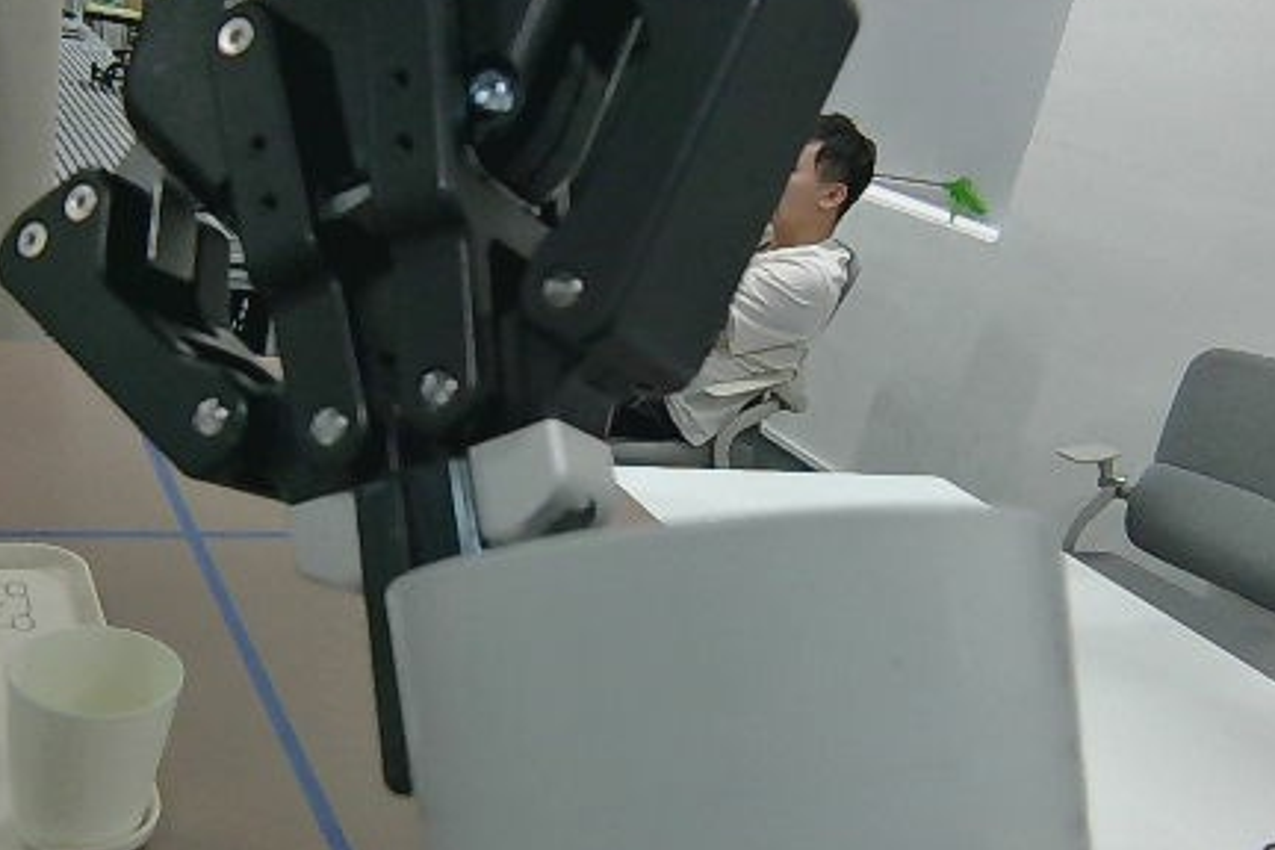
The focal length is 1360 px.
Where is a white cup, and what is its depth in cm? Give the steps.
Position in the image: (90, 686)
Opposite edges: (94, 627), (94, 845)
Apparent size = 845 - 627 = 218 px
Physical size ~ 9.9 cm
Distance = focal length * physical size / apparent size = 1360 * 9.9 / 218 = 61.8 cm
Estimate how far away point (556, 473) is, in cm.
17.2
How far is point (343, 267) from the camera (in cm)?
19.4
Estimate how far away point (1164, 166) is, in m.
2.943
